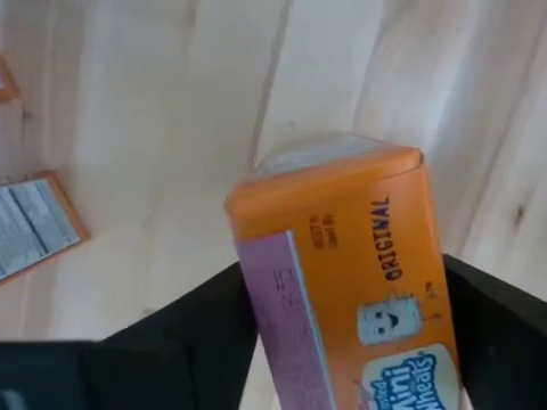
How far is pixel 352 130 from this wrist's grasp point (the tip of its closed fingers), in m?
0.097

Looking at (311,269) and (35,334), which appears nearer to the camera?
(311,269)

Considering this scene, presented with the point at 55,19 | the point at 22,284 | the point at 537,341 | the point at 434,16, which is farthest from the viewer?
the point at 22,284

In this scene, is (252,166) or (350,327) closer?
(350,327)

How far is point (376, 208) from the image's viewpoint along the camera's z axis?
0.070m

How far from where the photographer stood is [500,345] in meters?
0.069

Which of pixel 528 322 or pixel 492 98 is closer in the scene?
pixel 528 322

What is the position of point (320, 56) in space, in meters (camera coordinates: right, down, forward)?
(0.023, -0.072, 0.176)

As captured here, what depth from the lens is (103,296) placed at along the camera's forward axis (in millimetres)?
223

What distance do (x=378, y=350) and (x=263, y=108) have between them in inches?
5.45

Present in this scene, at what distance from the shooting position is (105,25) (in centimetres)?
18.5

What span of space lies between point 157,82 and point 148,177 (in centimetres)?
4.9

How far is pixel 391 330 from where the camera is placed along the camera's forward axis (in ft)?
0.245

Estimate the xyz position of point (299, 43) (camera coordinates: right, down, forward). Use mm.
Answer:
(13, -78, 176)

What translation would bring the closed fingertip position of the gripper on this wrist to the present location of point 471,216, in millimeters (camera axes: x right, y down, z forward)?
(84, -13, 79)

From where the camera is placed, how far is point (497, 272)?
0.631 feet

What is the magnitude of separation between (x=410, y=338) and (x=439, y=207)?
130 mm

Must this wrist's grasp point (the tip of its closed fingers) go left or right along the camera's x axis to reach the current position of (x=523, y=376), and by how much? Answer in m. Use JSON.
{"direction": "right", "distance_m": 0.023}

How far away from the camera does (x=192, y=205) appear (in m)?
0.203

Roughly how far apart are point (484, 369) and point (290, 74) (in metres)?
0.150

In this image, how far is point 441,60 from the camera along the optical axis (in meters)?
0.170

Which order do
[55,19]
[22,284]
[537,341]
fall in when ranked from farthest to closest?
[22,284] > [55,19] > [537,341]

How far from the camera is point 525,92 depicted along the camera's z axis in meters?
0.169

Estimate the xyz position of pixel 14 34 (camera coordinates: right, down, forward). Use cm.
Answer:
(-12.5, -8.3, 19.2)

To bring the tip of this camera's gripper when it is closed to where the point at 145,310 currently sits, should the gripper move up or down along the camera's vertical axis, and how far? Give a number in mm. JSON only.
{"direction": "down", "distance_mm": 43}

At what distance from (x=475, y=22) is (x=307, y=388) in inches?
6.96
